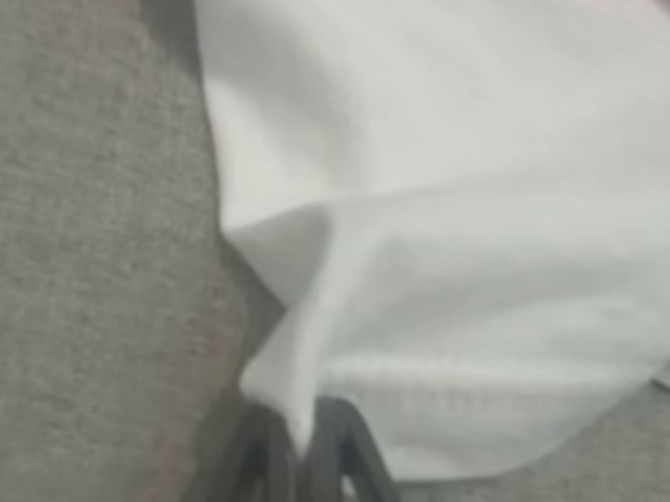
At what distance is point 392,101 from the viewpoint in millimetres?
118

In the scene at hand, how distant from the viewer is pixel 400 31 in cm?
12.3

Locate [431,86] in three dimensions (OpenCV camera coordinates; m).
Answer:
(0.014, -0.023, 0.122)

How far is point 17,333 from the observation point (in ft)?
0.302

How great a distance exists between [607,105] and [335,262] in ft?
0.181

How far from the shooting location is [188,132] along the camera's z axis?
112 mm

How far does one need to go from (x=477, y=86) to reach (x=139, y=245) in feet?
0.180

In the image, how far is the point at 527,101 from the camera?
12.7 centimetres

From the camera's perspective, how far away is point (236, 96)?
0.389ft

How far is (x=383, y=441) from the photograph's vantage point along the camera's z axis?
109 millimetres

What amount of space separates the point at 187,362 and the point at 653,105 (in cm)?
8.3

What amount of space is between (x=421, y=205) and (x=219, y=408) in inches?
1.42

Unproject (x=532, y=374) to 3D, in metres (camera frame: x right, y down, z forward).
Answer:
(0.027, 0.017, 0.114)

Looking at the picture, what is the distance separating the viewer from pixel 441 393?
0.109m

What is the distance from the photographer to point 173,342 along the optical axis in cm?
10.0

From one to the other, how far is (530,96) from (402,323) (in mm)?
43

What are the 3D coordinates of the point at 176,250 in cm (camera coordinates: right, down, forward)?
(-2.0, 0.0, 10.4)

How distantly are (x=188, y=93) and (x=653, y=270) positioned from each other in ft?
0.221
